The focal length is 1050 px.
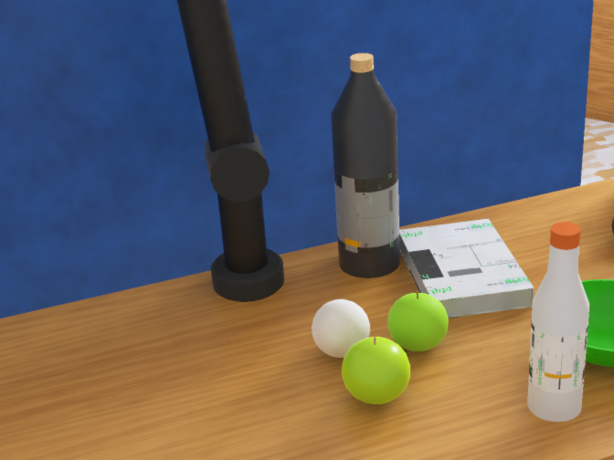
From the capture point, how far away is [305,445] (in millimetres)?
1179

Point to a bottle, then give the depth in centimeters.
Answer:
(365, 174), 141.0 centimeters

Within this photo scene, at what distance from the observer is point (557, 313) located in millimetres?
1126

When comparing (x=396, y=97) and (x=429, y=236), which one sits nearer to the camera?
(x=429, y=236)

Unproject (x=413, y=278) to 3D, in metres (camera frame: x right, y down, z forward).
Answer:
(0.149, 0.068, 1.477)

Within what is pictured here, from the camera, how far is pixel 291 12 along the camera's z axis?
63.21 inches

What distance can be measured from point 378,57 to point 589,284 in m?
0.54

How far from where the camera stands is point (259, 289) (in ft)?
4.73

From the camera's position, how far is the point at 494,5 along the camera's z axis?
1721 mm

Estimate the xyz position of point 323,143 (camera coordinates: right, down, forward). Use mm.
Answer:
(28, -141, 1725)

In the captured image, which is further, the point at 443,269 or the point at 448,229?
the point at 448,229

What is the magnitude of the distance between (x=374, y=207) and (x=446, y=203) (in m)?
0.45

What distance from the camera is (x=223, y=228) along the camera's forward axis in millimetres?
1433

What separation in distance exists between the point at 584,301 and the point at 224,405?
432 millimetres

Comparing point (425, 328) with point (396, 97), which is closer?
point (425, 328)

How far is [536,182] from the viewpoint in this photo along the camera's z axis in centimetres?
190.8

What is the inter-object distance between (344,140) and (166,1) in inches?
14.10

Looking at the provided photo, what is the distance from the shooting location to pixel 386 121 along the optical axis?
54.55 inches
